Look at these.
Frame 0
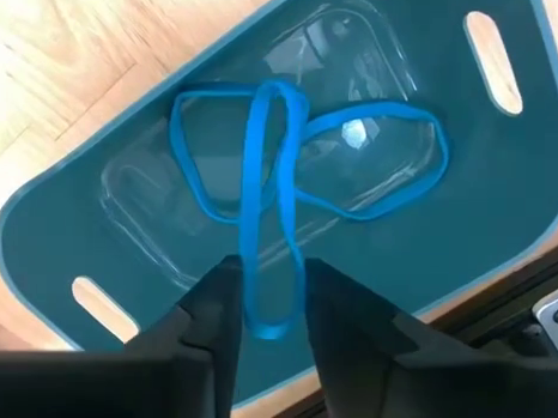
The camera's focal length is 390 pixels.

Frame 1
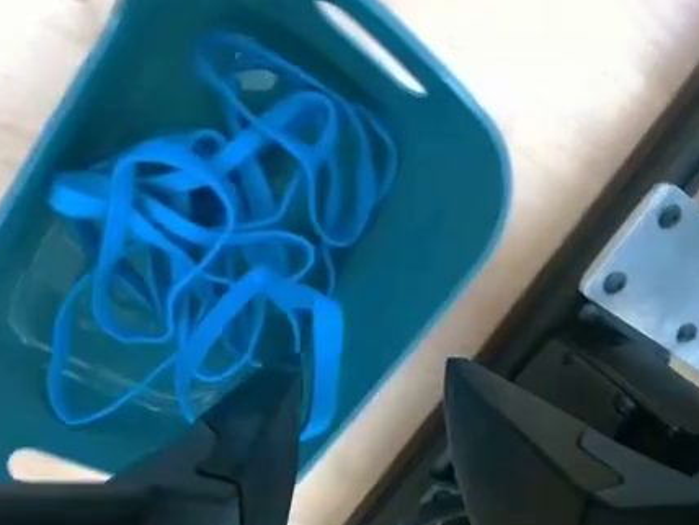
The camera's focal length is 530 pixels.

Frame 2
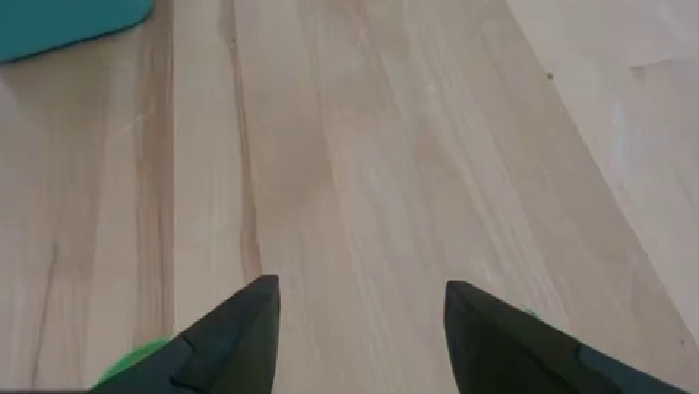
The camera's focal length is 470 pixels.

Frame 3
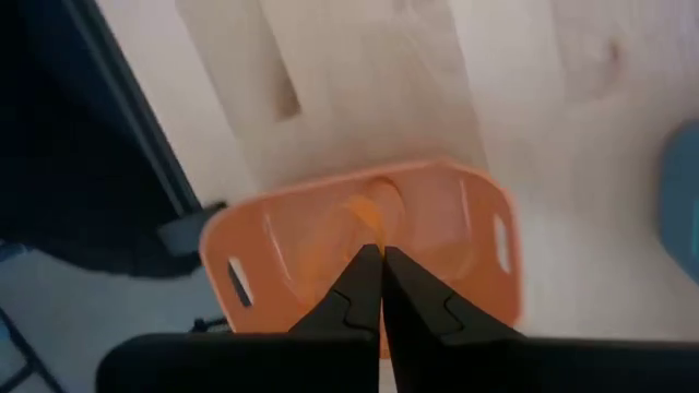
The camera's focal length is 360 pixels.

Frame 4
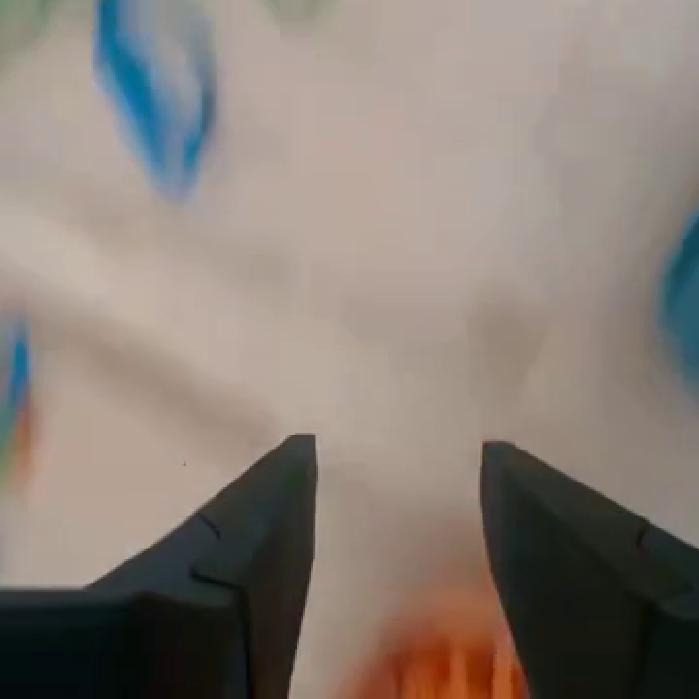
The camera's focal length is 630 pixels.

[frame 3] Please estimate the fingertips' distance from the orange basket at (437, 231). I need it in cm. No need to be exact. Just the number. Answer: 12
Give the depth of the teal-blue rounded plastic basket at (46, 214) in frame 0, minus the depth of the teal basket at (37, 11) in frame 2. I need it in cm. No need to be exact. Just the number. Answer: -20
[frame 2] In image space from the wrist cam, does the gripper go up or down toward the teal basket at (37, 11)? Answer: up
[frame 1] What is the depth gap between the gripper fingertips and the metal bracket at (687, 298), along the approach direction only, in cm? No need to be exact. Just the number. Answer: 11
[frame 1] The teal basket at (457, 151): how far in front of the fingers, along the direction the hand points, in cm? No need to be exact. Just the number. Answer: 5
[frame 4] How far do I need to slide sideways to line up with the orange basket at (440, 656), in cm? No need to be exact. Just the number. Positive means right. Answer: 2
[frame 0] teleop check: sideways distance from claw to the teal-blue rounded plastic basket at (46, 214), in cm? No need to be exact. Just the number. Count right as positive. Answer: -7
